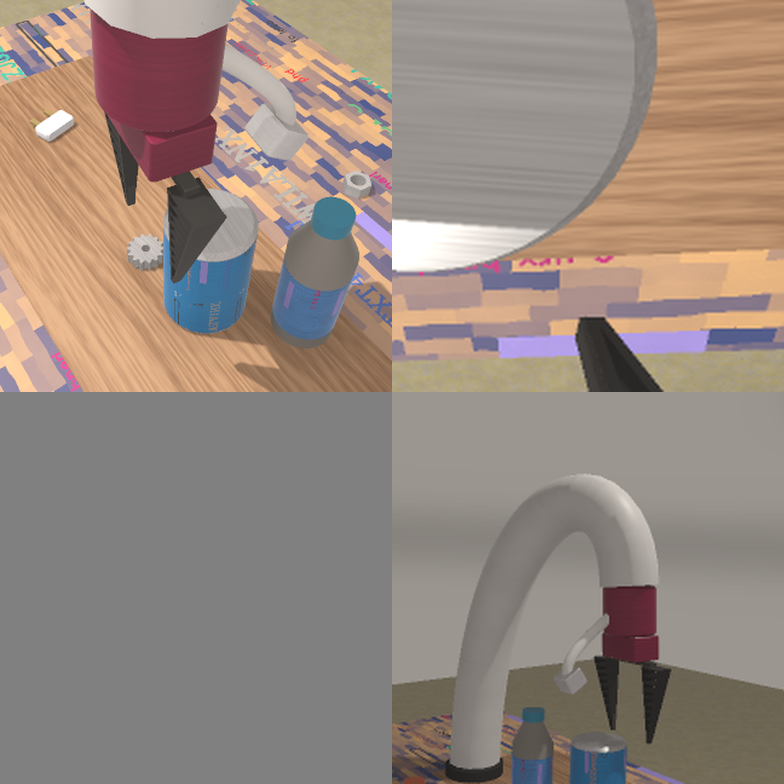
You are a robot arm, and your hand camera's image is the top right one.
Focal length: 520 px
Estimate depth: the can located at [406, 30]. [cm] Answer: 6.5 centimetres
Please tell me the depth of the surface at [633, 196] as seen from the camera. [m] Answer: 0.227 metres
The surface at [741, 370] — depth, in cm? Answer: 179.5 centimetres
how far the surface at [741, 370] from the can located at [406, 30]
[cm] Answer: 186.7 centimetres
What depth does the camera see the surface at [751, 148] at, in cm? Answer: 22.3 centimetres
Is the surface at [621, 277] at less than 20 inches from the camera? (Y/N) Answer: Y
